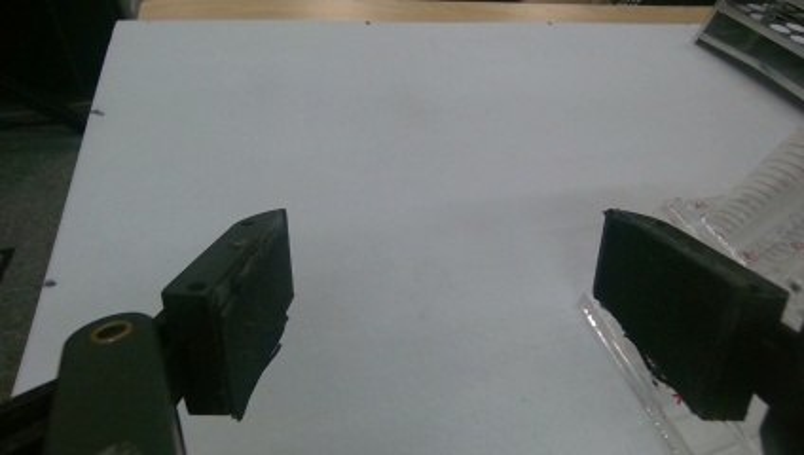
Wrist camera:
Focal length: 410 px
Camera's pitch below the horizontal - 49°
